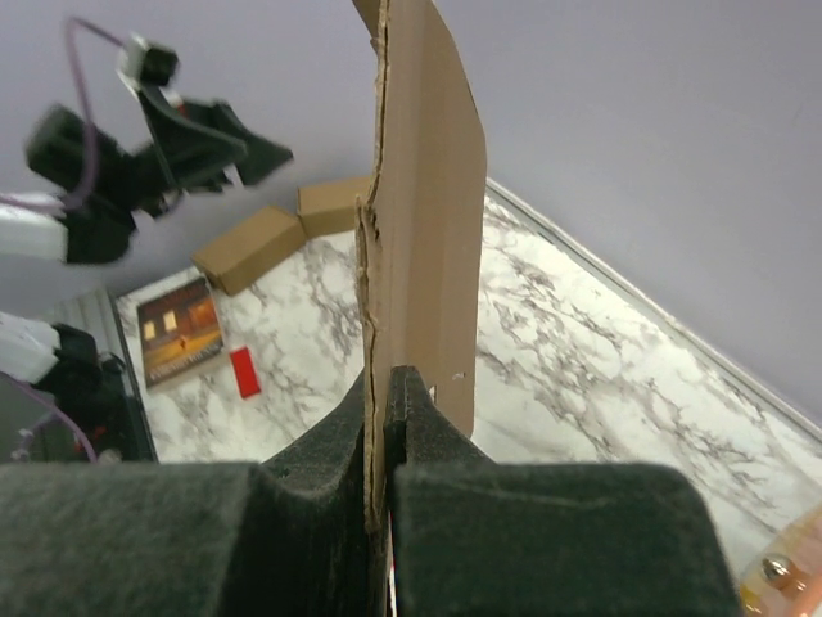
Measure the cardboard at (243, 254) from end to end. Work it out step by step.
Actual size ~ 18.8 cm
Endpoints: (208, 278), (296, 219)
Apparent size = sqrt((296 - 208)**2 + (278 - 219)**2) = 106 px
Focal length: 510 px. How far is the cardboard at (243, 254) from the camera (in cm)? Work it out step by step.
Depth = focal length * actual size / apparent size = 510 * 18.8 / 106 = 90.5 cm
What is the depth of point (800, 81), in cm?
48.8
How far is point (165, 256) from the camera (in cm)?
94.7
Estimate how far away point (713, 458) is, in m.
0.609
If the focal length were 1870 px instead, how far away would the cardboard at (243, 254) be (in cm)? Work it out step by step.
Depth = focal length * actual size / apparent size = 1870 * 18.8 / 106 = 331.7 cm
